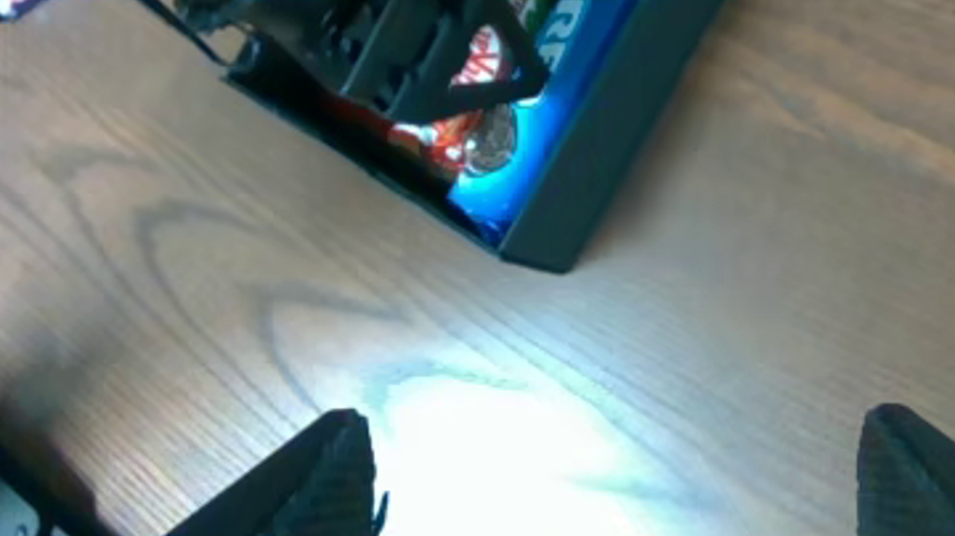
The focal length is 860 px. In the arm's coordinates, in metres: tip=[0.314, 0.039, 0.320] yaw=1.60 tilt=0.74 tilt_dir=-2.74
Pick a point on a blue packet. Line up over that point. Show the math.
Blue packet: pixel (521, 126)
Spot straight below the gripper: (833, 403)
Error right in the image ≈ -0.127 m
Error up in the image ≈ 0.124 m
Image right, in the arm's axes = (cos(yaw), sin(yaw)) = (cos(1.60), sin(1.60)) = (-0.029, 1.000)
Image up, in the arm's axes = (-sin(yaw), cos(yaw)) = (-1.000, -0.029)
Move = error right × image right + error up × image up = -0.127 × (-0.029, 1.000) + 0.124 × (-1.000, -0.029) = (-0.120, -0.131) m
New position = tip + move = (0.314, 0.039) + (-0.120, -0.131) = (0.194, -0.092) m
Length of the move = √((-0.120)² + (-0.131)²) = 0.178 m
Lined up before the move (within 0.02 m)? 0.178 ≥ 0.02, so no
